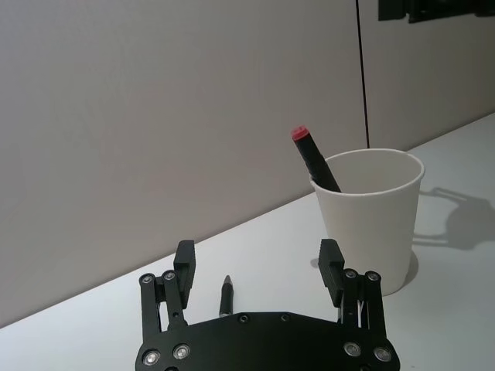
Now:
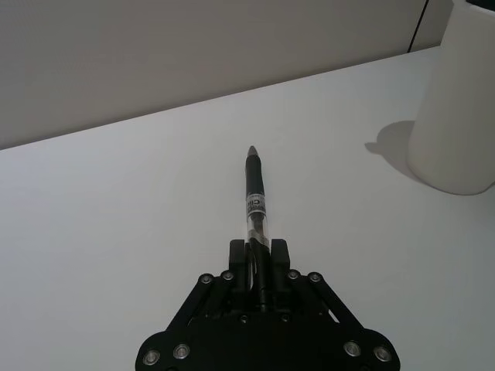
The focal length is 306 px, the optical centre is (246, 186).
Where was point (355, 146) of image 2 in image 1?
[303, 265]
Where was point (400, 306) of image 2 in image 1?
out of view
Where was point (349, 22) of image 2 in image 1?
[305, 164]
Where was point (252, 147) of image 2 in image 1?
[228, 276]
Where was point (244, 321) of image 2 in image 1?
on the gripper
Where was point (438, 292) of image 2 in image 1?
out of view
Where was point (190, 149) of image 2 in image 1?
hidden
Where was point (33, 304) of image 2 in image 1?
out of view
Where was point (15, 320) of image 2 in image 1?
out of view
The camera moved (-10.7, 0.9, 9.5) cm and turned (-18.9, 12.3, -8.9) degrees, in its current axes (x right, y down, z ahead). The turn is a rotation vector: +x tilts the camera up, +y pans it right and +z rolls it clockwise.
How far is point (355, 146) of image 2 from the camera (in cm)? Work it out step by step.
Same point in image 1: (303, 265)
Lens distortion: small
With the camera's turn undone = (303, 265) rotated by (18.9, -12.3, 8.9) degrees = (231, 164)
Shift in x = 231 - 355 = -124 px
Pixels from centre = 231 - 246 = -15 px
Depth = (focal length * move right - pixels from centre * move ahead) / shift = (306 * (-10.7) - (-15) * 9.5) / (-124) = (-3274.2 - (-142.5)) / (-124) = -3131.7 / (-124) = 25.3 cm
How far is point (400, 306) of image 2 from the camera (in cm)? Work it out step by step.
Same point in image 1: out of view, so can't triangulate
Depth: about 15.6 cm
